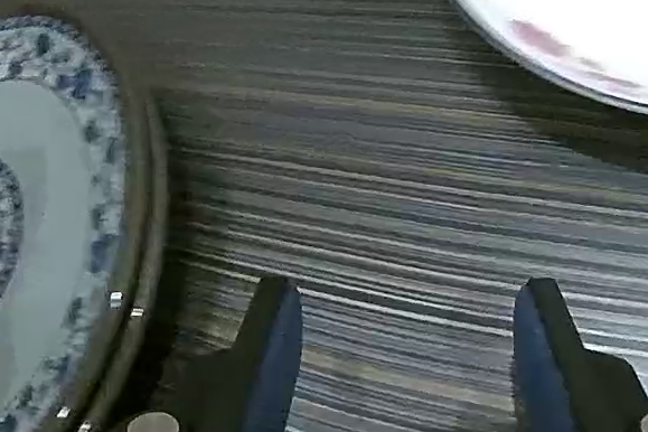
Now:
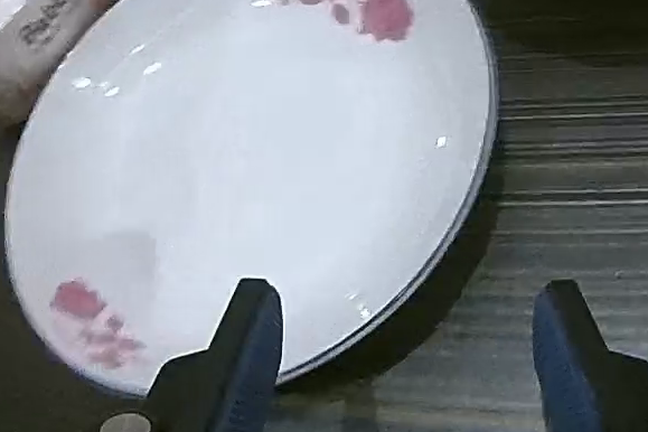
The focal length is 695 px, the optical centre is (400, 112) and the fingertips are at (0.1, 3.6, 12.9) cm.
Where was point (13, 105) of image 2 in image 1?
out of view
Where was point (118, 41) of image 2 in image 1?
out of view
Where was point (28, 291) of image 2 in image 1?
[487, 22]
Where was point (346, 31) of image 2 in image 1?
out of view
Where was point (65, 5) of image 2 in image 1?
out of view
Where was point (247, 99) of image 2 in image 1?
out of view
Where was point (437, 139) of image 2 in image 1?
out of view
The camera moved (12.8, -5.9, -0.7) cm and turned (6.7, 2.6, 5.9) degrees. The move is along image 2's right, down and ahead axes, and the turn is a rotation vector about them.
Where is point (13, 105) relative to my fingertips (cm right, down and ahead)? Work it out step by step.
Match in image 1: out of view, so can't triangulate
Depth ≈ 23.8 cm
Right of the camera ≈ -14.9 cm
Down from the camera ≈ -0.3 cm
From the fingertips = (right, down, depth) - fingertips = (-14.9, -0.3, 23.8) - (0.1, 3.6, 12.9) = (-15.0, -3.9, 10.9) cm
Between the fingers? no
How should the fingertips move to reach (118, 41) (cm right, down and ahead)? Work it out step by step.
Match in image 1: out of view, so can't triangulate
Depth ≈ 24.5 cm
Right of the camera ≈ -10.6 cm
Down from the camera ≈ -2.7 cm
From the fingertips = (right, down, depth) - fingertips = (-10.6, -2.7, 24.5) - (0.1, 3.6, 12.9) = (-10.7, -6.3, 11.6) cm
Between the fingers? no
